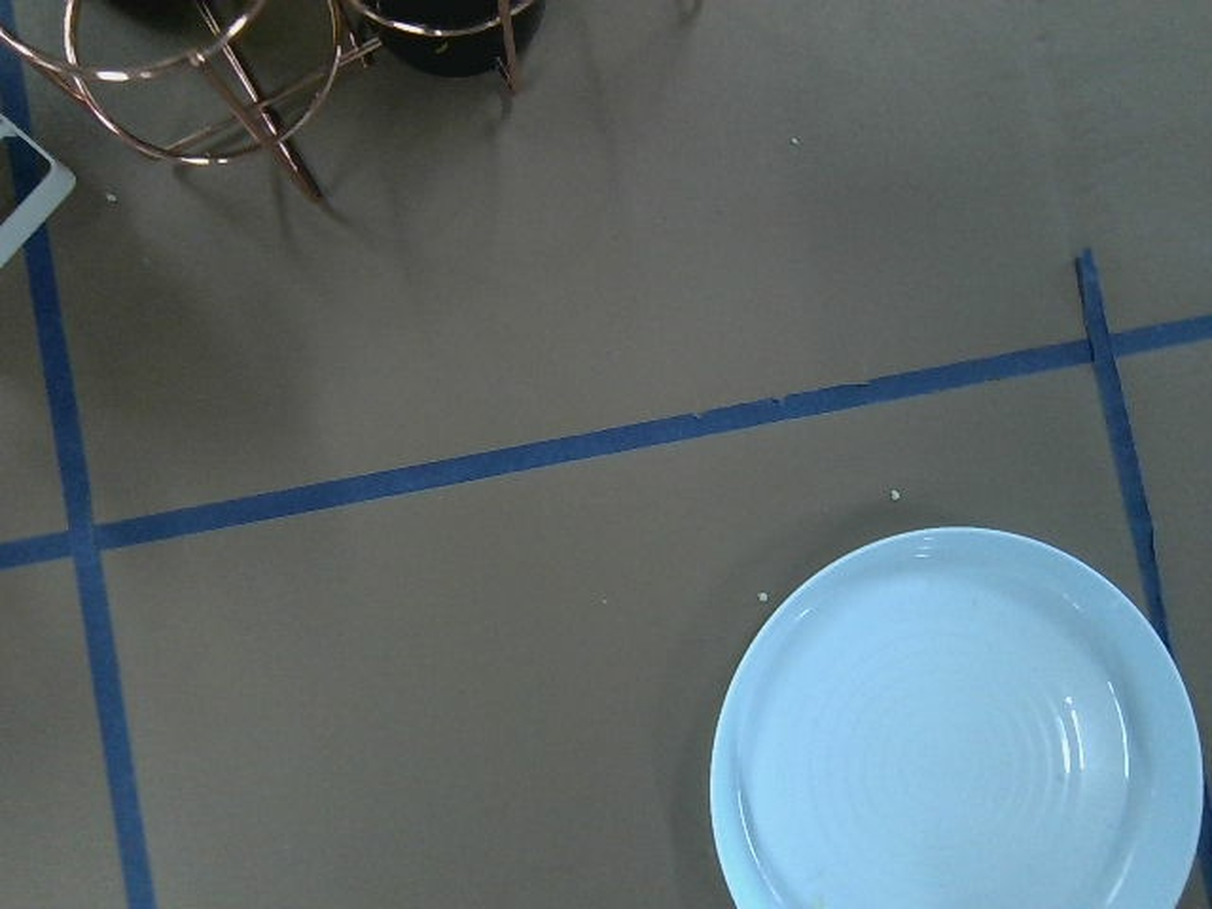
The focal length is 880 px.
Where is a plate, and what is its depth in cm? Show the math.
Location: (957, 728)
Edges: (720, 718), (1192, 718)
Apparent size = 1192 - 720 = 472 px
True size: about 18.1 cm
Depth = focal length * true size / apparent size = 880 * 18.1 / 472 = 33.7 cm
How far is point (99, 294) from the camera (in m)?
0.330
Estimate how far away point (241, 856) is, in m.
0.323
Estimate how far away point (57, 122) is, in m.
0.333
